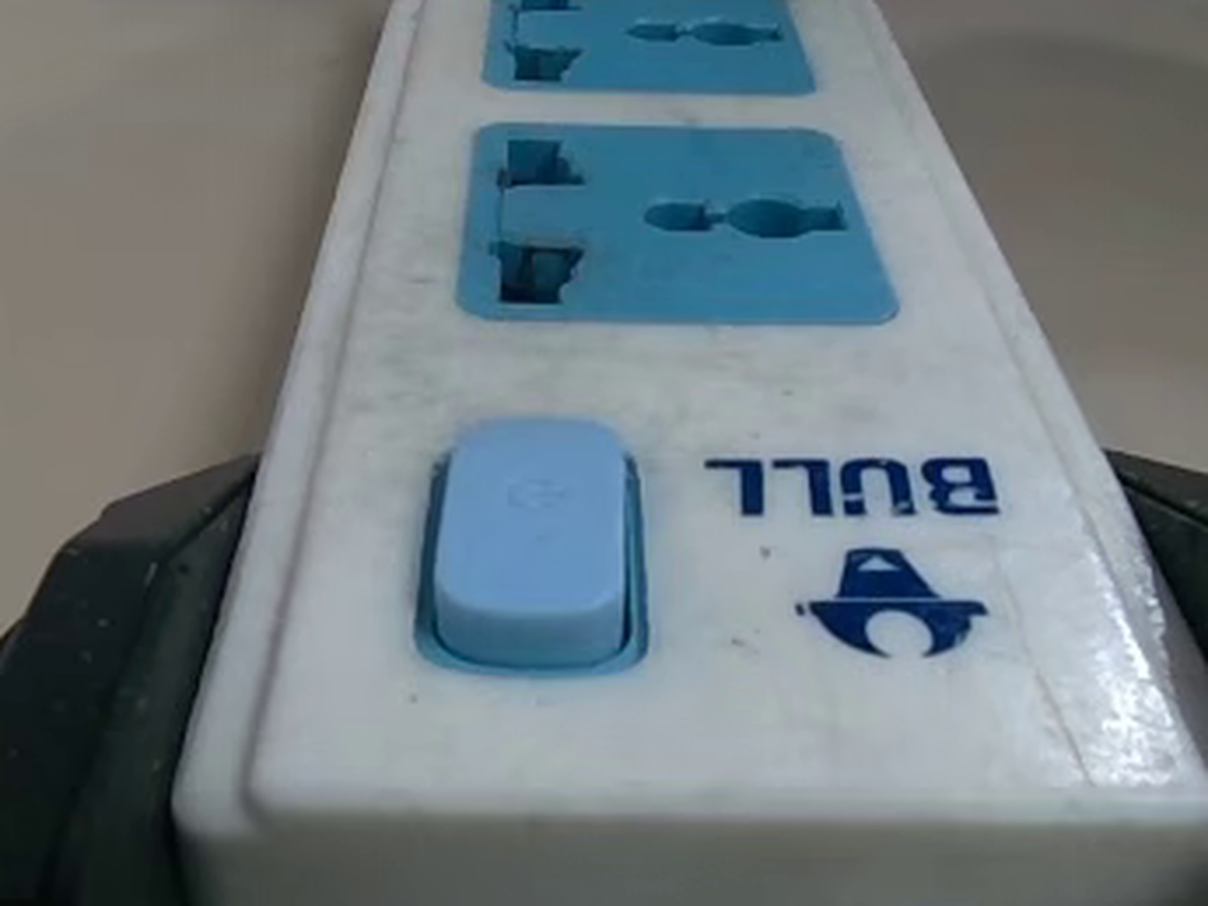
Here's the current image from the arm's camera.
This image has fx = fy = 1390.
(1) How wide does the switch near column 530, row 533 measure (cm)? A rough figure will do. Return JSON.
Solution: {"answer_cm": 1}
